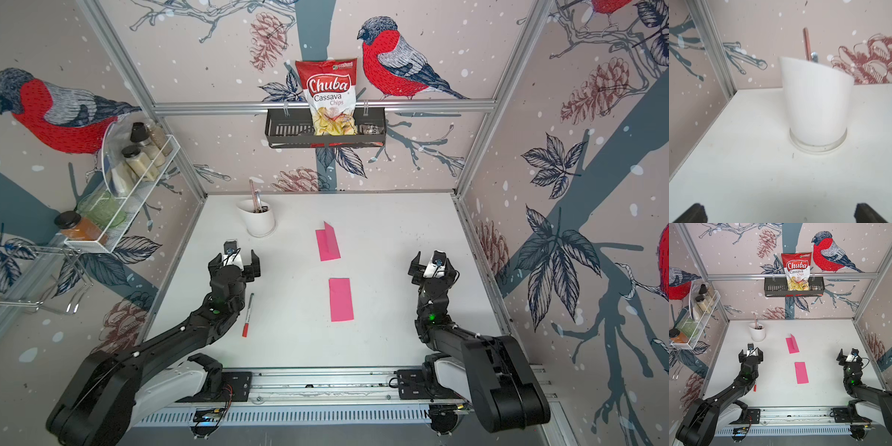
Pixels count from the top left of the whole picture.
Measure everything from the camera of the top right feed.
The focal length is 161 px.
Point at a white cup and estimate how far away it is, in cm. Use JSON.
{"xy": [818, 103], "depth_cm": 22.5}
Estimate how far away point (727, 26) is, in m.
0.496
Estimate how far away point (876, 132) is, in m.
0.324
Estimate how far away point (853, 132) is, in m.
0.333
